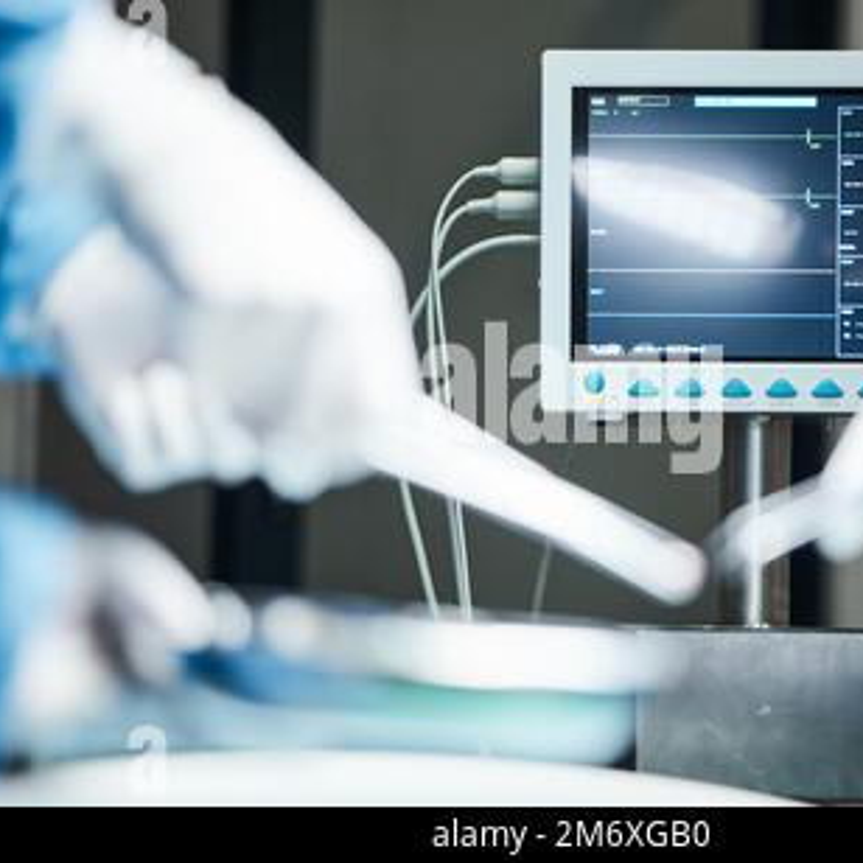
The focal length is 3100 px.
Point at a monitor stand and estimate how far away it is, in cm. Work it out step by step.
Location: (799, 676)
Edge pixels: (729, 421), (858, 802)
Size in the image = sqrt((858 - 729)**2 + (802 - 421)**2) = 402 px
Real size ~ 29.2 cm
Depth = focal length * real size / size in the image = 3100 * 29.2 / 402 = 225.2 cm
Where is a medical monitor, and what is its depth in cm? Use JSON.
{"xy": [755, 228], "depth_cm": 231.7}
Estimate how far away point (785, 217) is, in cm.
231.9
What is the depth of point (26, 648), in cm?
214.9
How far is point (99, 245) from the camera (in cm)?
211.2
